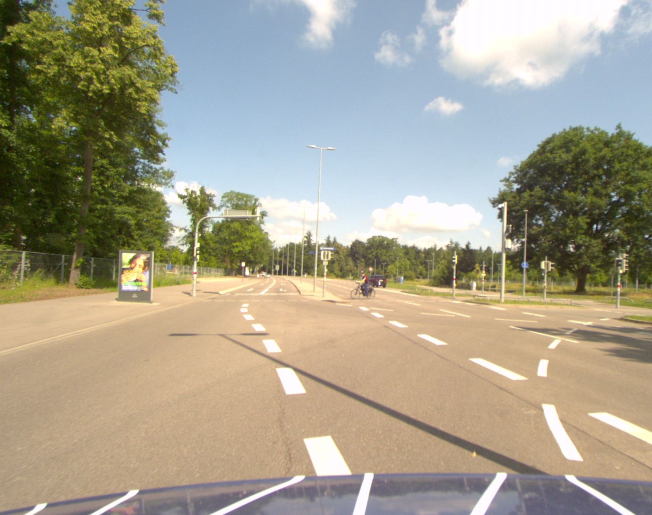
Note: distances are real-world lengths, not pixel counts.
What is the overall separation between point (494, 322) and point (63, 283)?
24.8 m

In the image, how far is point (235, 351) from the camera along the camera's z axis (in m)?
8.69

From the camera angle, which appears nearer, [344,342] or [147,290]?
[344,342]

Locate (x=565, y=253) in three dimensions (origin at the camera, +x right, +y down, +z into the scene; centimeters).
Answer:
(2790, -45, 4258)

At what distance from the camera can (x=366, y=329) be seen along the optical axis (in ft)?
38.9

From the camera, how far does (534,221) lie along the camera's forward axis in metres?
48.5

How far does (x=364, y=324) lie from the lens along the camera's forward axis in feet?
43.1

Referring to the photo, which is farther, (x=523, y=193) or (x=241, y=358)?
(x=523, y=193)

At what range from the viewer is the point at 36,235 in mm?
29946

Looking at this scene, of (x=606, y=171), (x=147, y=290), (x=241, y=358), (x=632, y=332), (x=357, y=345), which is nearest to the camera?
(x=241, y=358)

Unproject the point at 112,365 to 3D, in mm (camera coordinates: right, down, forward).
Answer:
(-3805, 1981, 7523)

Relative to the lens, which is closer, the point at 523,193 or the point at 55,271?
the point at 55,271

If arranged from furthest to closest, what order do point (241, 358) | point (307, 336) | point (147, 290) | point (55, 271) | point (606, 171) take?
point (606, 171), point (55, 271), point (147, 290), point (307, 336), point (241, 358)

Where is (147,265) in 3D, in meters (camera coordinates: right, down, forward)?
(-7.98, 0.45, 19.08)

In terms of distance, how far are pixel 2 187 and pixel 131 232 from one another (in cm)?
1552

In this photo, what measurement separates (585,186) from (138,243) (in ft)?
150

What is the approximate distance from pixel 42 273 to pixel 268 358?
2235cm

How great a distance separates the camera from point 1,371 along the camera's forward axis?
23.1ft

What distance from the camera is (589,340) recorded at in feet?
32.9

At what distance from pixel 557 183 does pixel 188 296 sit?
131 feet

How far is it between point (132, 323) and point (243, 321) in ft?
11.3

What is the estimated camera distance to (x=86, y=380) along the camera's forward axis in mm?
6398

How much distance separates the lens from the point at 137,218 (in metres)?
41.0
